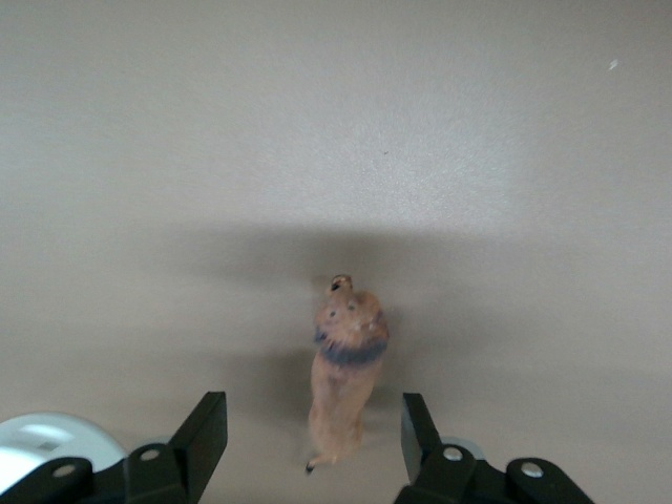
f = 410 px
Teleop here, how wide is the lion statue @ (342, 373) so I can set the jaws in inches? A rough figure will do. 1
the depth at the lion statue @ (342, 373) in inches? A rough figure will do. 7
